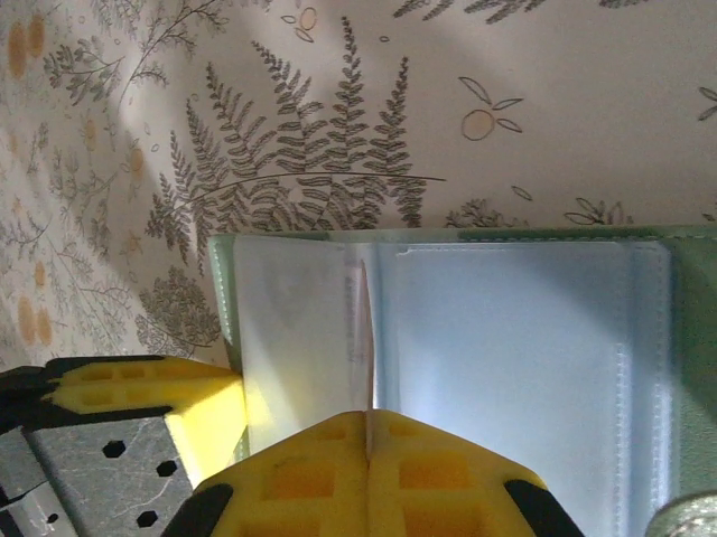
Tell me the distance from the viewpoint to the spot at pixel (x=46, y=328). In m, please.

0.320 m

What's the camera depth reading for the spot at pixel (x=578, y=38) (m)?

0.097 m

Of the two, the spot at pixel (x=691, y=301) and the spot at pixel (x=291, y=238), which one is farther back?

the spot at pixel (x=291, y=238)

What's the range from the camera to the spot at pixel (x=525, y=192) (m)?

0.106 m

